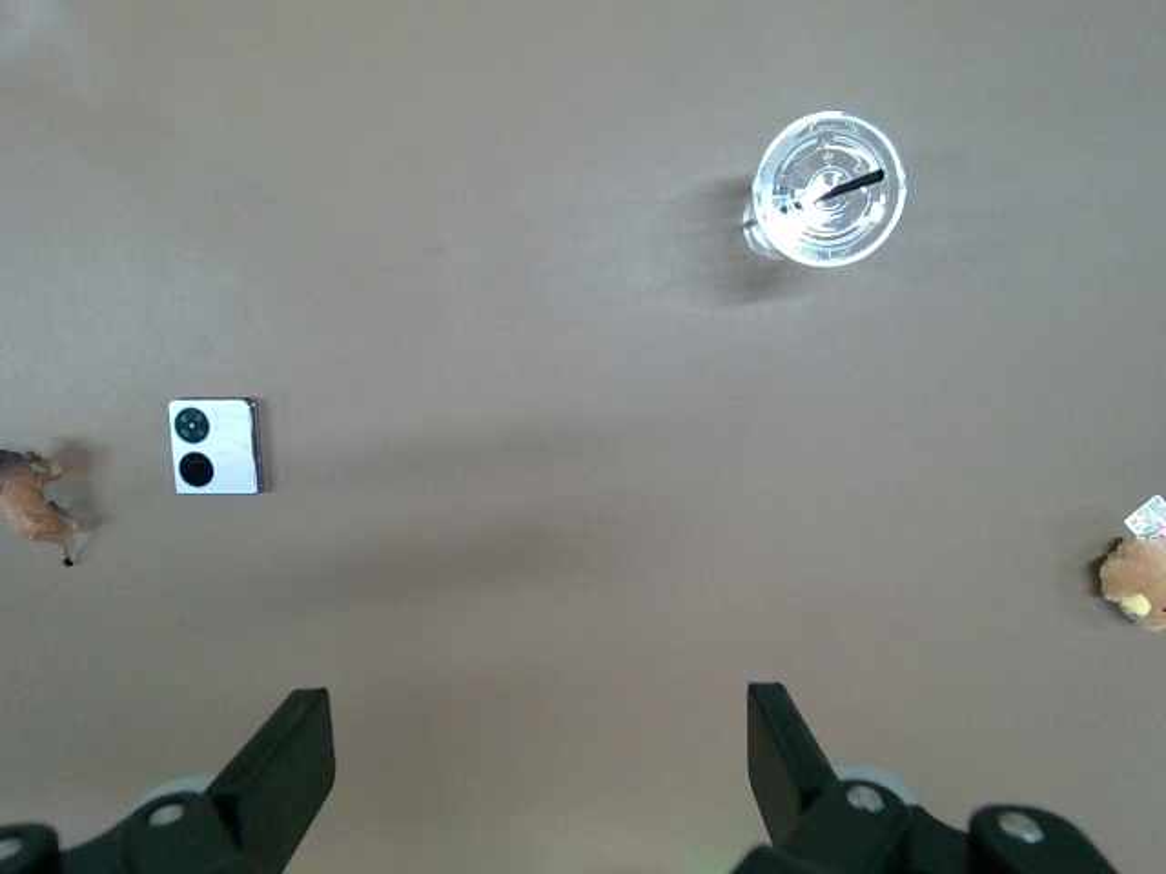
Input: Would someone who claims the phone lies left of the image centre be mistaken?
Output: no
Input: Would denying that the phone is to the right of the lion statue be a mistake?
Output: yes
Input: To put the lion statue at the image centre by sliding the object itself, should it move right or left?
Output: right
